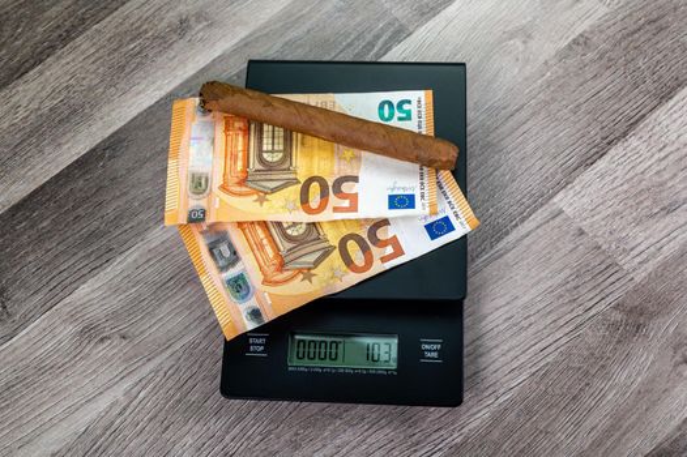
The longest measurement of the digital display screen at (344, 350) is around 5.7 cm.
Taking its longest dimension, the cigar at (328, 126) measures about 13.6 cm.
In the real scene, the cigar at (328, 126) and the banknote stack at (301, 205) are separated by 4.4 cm, point to point.
